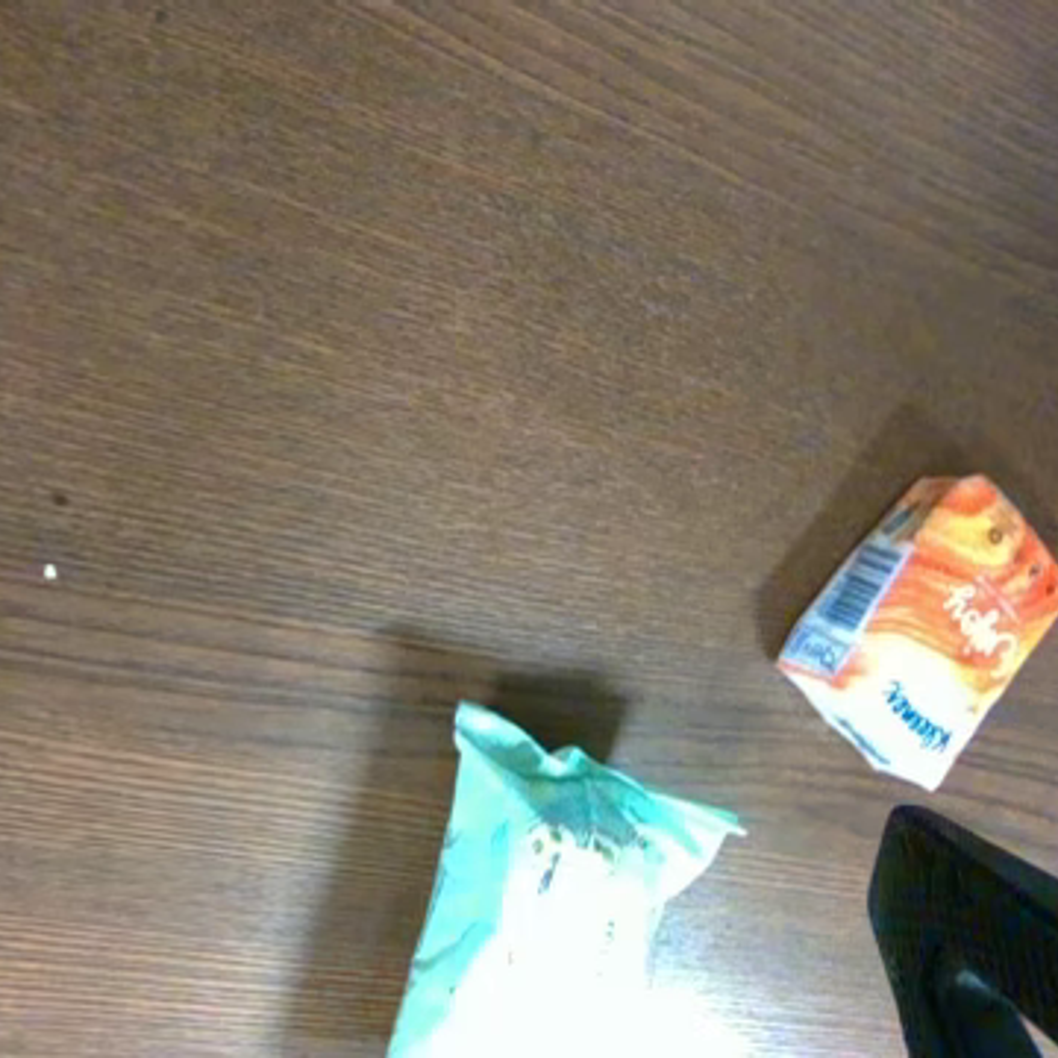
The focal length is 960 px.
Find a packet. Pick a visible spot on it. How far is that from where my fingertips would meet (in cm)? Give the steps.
Where the fingertips would meet: pixel (401, 869), depth ≈ 9.5 cm
Packet: pixel (941, 603), depth ≈ 25.8 cm
Ahead = object depth − fingertip depth = 25.8 − 9.5 = 16.3 cm
Right of the fingertips ≈ 14.6 cm
Down from the fingertips ≈ -1.4 cm
Distance = √(ahead² + right² + down²) = √(16.3² + 14.6² + (-1.4)²) = 21.9 cm
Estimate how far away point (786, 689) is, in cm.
27.9
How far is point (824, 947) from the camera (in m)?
0.30
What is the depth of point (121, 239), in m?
0.21
